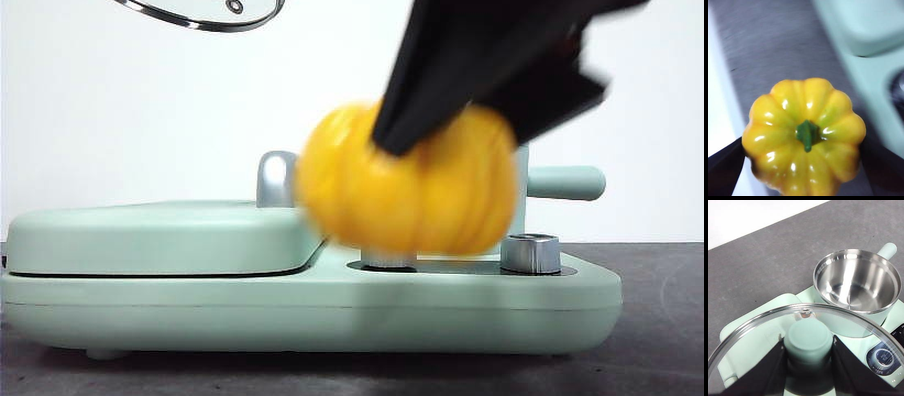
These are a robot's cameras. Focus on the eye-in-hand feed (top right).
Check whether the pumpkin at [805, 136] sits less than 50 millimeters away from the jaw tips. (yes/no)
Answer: yes
